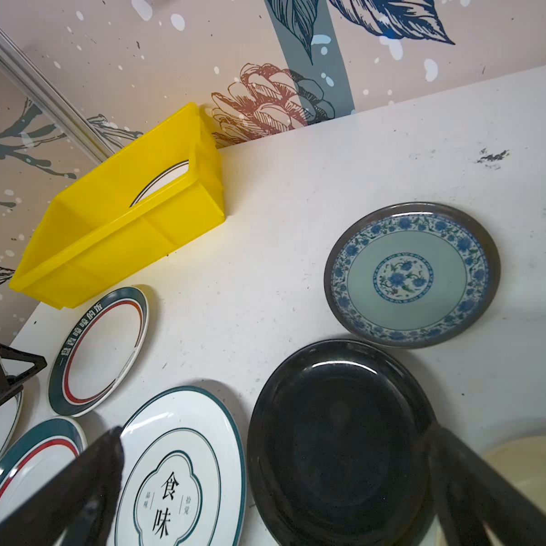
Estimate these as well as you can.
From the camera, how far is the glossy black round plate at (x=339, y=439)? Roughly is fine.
25 centimetres

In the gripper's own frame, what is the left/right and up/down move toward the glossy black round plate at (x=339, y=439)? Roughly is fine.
5 centimetres to the right / 13 centimetres down

